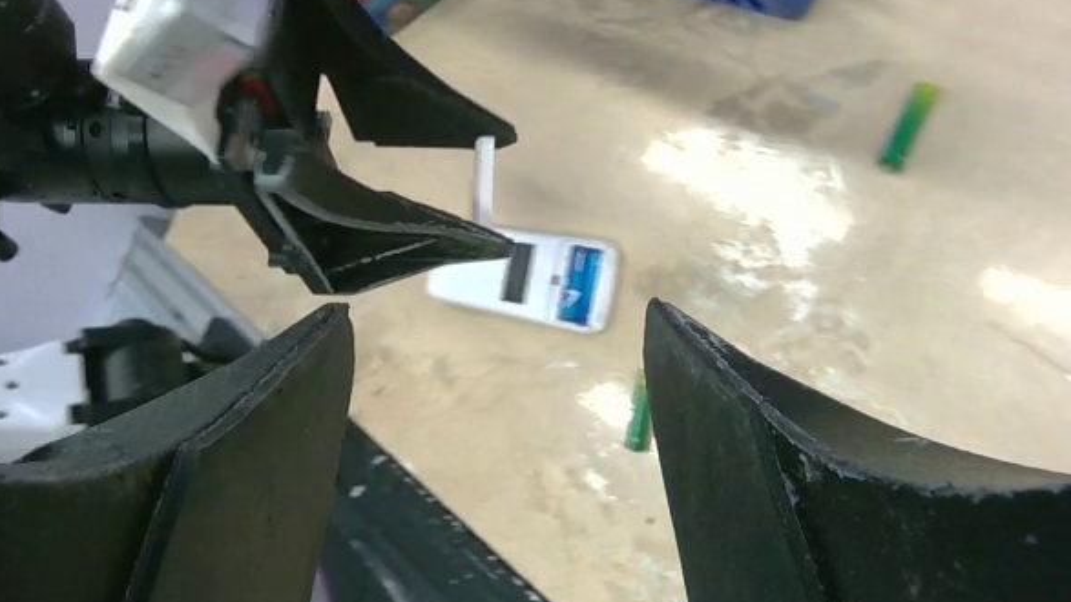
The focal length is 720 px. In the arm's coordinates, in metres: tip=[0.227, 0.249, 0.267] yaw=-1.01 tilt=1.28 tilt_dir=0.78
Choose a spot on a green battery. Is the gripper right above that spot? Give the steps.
Green battery: pixel (918, 103)
Spot straight below the gripper: (811, 408)
Gap right in the picture ≈ 0.071 m
Gap up in the picture ≈ 0.135 m
Picture right, in the arm's axes = (cos(yaw), sin(yaw)) = (cos(-1.01), sin(-1.01)) = (0.532, -0.847)
Picture up, in the arm's axes = (-sin(yaw), cos(yaw)) = (0.847, 0.532)
Move = gap right · picture right + gap up · picture up = 0.071 · (0.532, -0.847) + 0.135 · (0.847, 0.532) = (0.152, 0.012) m
New position = tip + move = (0.227, 0.249) + (0.152, 0.012) = (0.379, 0.261) m
Length of the move = √(0.152² + 0.012²) = 0.152 m
Lined up (within 0.02 m)? 0.152 ≥ 0.02, so no
